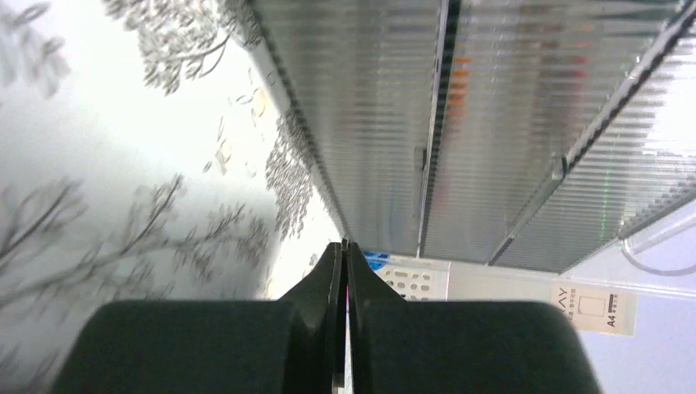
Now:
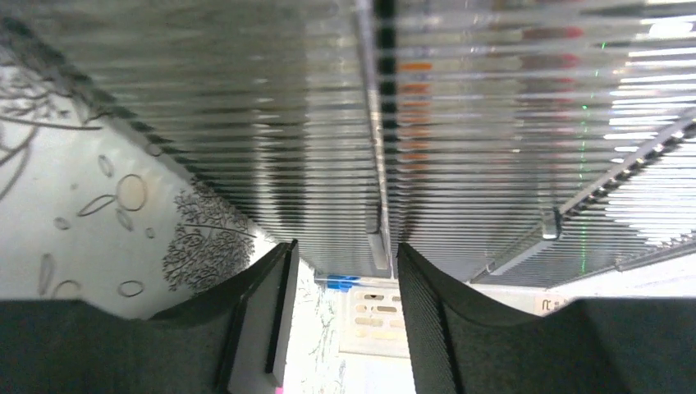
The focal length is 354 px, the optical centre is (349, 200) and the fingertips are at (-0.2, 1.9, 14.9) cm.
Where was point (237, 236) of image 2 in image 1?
[304, 175]
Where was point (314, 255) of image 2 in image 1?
[354, 221]
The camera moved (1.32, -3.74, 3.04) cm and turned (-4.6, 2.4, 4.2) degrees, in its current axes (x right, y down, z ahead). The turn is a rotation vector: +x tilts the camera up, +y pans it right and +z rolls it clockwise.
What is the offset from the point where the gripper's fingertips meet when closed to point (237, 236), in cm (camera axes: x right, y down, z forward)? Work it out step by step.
Same point in image 1: (304, 175)
Lens distortion: small
Corrected for the turn = (304, 175) rotated by (4.6, -2.4, -4.2) degrees = (286, 150)
Parallax in y = 150 - 236 = -86 px
Pixels from centre = 150 - 200 = -50 px
Depth = (focal length · move down - pixels from centre · move ahead) / parallax = (354 · (-3.74) - (-50) · 3.04) / (-86) = (-1323.96 - (-152)) / (-86) = -1171.96 / (-86) = 13.6 cm
Right of the camera = (x - centre x) · depth / focal length = (237 - 349) · 13.6 / 354 = -4.3 cm
Down from the camera = (y - centre y) · depth / focal length = (236 - 200) · 13.6 / 354 = 1.4 cm
From the fingertips = (right, down, depth) - fingertips = (-4.3, 1.4, 13.6) - (-0.2, 1.9, 14.9) = (-4.1, -0.5, -1.3) cm
Between the fingers? maybe
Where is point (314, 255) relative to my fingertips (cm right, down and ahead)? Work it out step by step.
Same point in image 1: (354, 221)
Lens distortion: small
Corrected for the turn = (354, 221) rotated by (4.6, -2.4, -4.2) degrees = (340, 193)
Parallax in y = 193 - 255 = -62 px
Pixels from centre = 193 - 200 = -7 px
Depth = (focal length · move down - pixels from centre · move ahead) / parallax = (354 · (-3.74) - (-7) · 3.04) / (-62) = (-1323.96 - (-21.28)) / (-62) = -1302.68 / (-62) = 21.0 cm
Right of the camera = (x - centre x) · depth / focal length = (314 - 349) · 21.0 / 354 = -2.1 cm
Down from the camera = (y - centre y) · depth / focal length = (255 - 200) · 21.0 / 354 = 3.3 cm
From the fingertips = (right, down, depth) - fingertips = (-2.1, 3.3, 21.0) - (-0.2, 1.9, 14.9) = (-1.9, 1.4, 6.1) cm
Between the fingers? no
